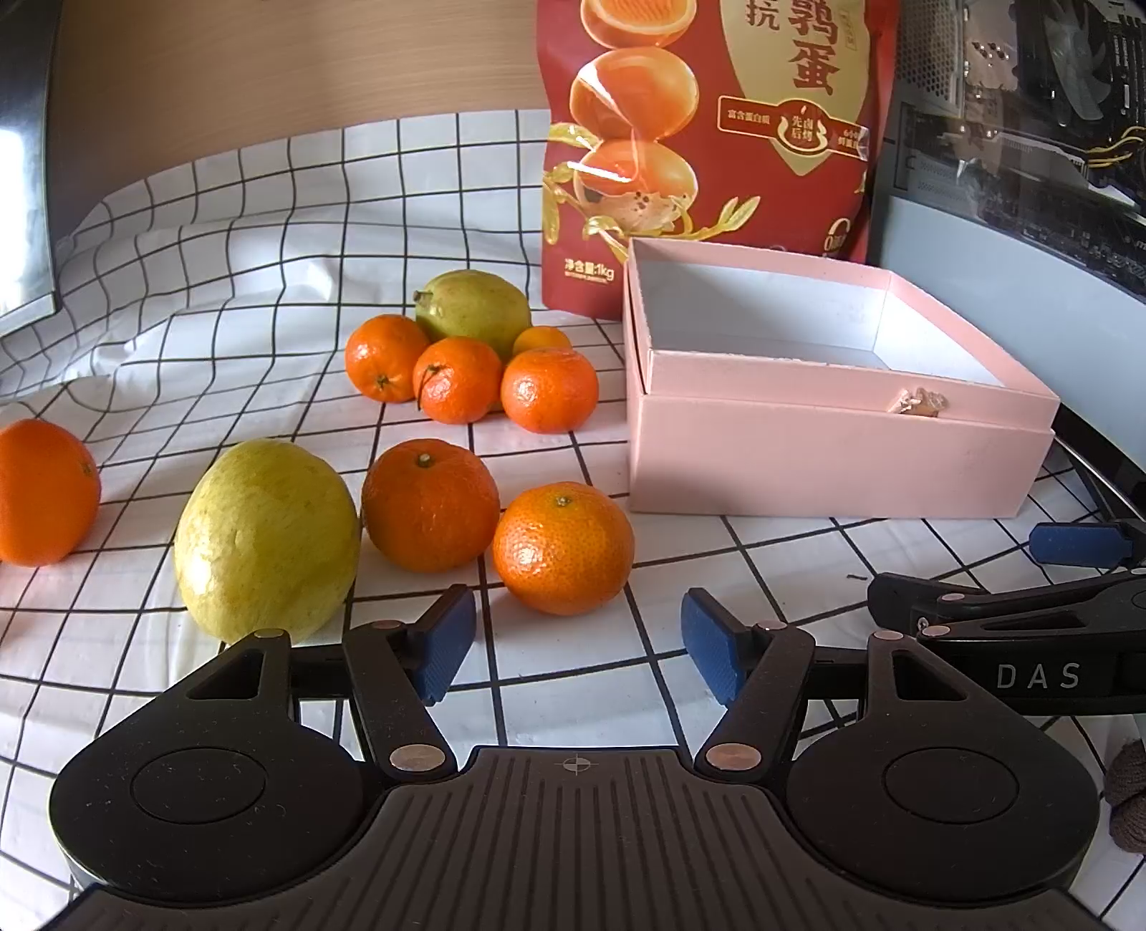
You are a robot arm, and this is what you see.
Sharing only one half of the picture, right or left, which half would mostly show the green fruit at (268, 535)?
left
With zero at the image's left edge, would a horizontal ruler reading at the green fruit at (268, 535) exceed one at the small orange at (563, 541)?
no
